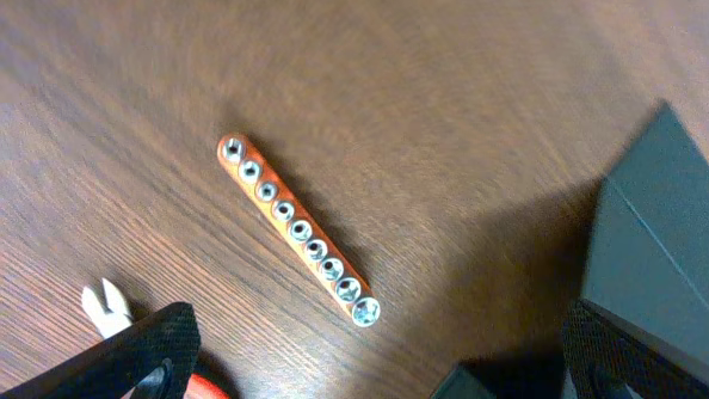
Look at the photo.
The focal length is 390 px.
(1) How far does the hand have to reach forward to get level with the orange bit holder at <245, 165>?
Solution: 103 mm
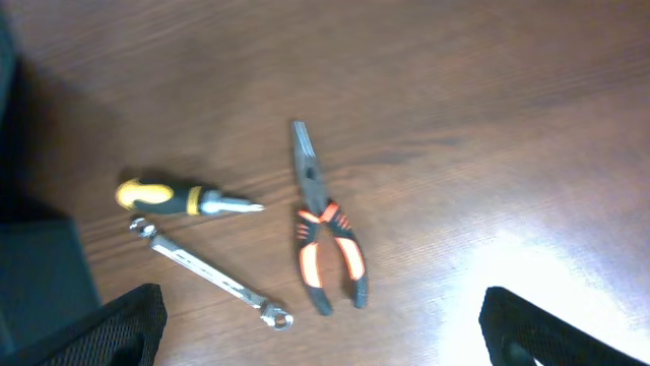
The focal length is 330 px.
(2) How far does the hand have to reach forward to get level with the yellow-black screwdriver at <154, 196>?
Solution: 166 mm
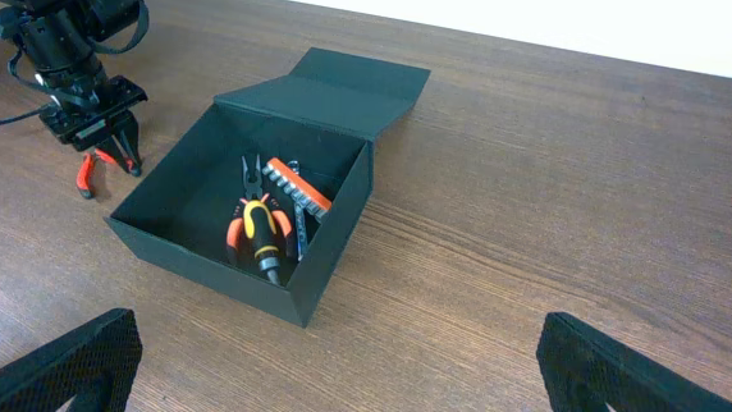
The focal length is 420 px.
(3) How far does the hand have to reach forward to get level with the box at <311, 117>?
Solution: 374 mm
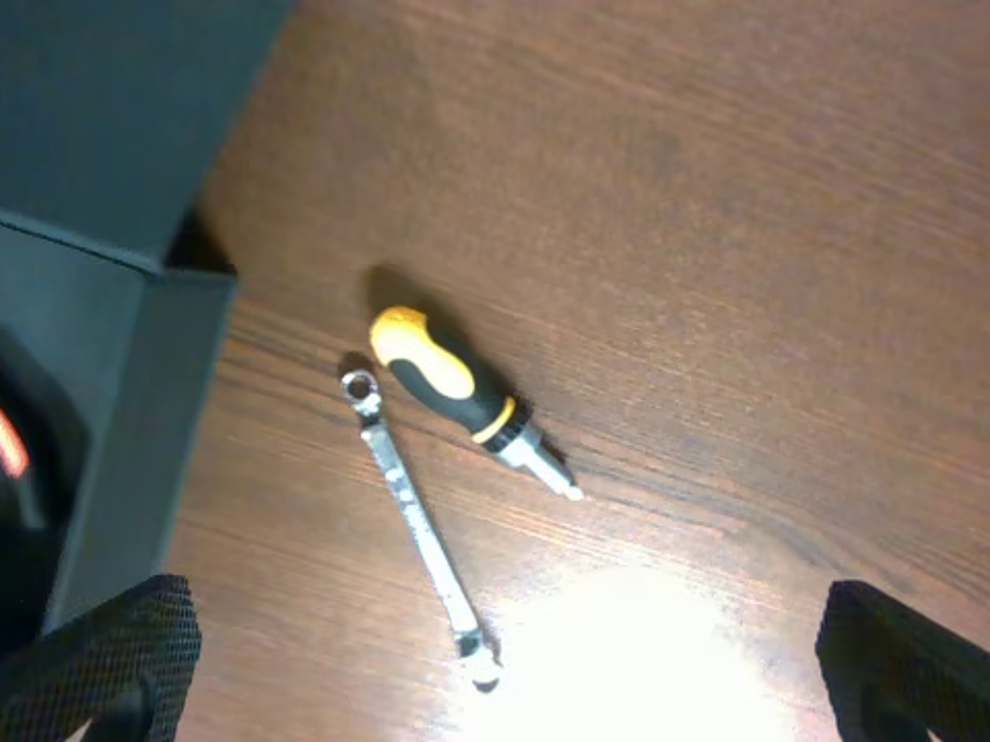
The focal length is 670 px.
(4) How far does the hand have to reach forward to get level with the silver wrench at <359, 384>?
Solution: 198 mm
